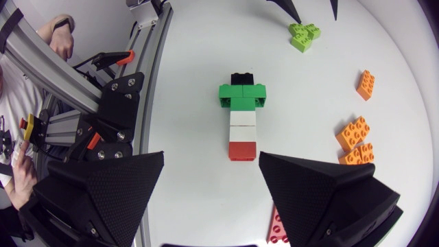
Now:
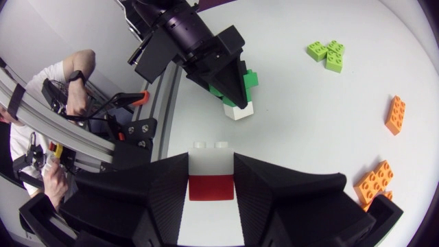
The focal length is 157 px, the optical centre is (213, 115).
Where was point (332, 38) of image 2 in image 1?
[311, 22]
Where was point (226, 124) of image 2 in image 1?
[213, 80]
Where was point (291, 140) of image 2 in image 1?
[275, 95]
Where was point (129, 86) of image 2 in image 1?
hidden
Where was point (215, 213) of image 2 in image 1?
[207, 165]
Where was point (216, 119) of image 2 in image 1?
[203, 75]
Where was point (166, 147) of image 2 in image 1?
[151, 103]
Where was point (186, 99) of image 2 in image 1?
[171, 60]
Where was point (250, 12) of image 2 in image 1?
out of view
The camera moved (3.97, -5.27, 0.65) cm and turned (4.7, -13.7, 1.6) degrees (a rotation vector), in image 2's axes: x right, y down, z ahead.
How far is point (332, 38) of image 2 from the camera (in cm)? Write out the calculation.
Same point in image 1: (311, 22)
Lens distortion: too large to triangulate
Depth by eye ≈ 23.7 cm
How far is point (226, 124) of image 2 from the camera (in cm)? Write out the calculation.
Same point in image 1: (213, 80)
Lens distortion: small
Without the rotation = (213, 80) rotated by (-4.7, 13.7, -1.6) degrees = (250, 92)
Disparity in y = 92 − 124 = -32 px
Pixels from centre = 92 − 115 = -23 px
Depth = (focal length × move down − pixels from centre × move ahead) / disparity = (157 × (-5.27) − (-23) × 0.65) / (-32) = (-827.39 − (-14.95)) / (-32) = -812.44 / (-32) = 25.4 cm
